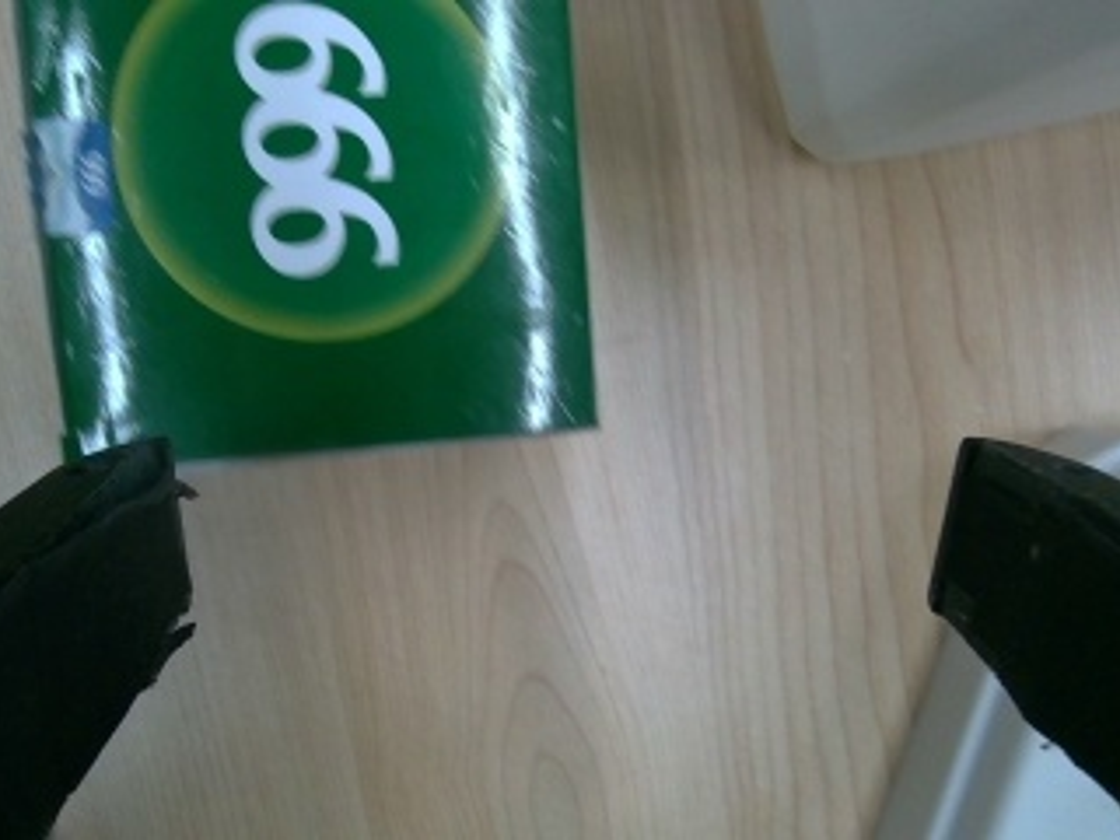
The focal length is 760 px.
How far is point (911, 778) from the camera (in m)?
0.204
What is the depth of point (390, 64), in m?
0.103
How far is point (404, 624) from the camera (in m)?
0.185
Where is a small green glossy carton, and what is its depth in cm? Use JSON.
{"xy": [302, 166], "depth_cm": 10.3}
